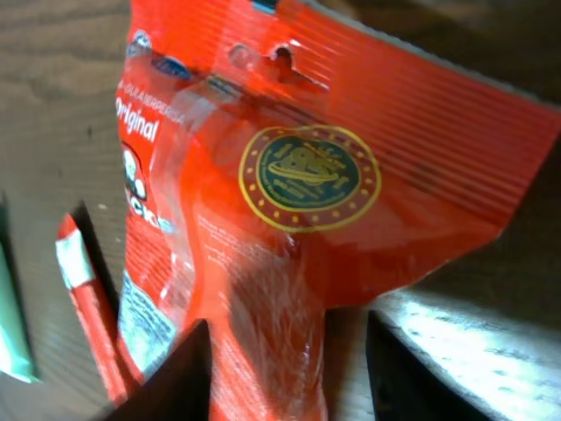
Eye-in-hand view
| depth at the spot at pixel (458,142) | 8.7 cm |
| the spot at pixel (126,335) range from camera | 14.3 cm |
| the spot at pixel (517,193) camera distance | 8.6 cm |
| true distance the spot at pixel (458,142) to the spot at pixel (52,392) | 29.9 cm |
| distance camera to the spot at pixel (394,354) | 7.1 cm |
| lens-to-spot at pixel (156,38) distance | 10.5 cm |
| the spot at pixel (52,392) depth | 26.0 cm |
